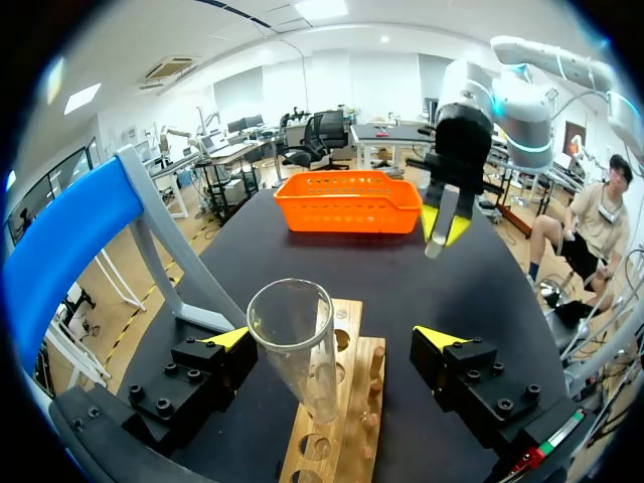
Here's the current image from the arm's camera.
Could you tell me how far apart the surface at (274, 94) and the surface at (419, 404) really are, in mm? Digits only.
5832
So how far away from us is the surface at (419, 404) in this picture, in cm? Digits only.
17.6
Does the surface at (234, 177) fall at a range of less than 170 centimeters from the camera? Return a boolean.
False
